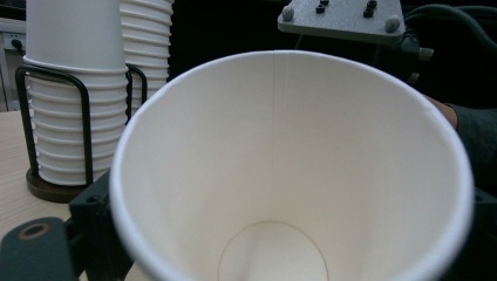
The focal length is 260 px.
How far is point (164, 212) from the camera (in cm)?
8.8
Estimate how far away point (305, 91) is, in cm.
11.1
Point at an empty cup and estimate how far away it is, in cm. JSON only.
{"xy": [293, 176], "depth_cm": 14.6}
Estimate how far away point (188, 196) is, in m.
0.104
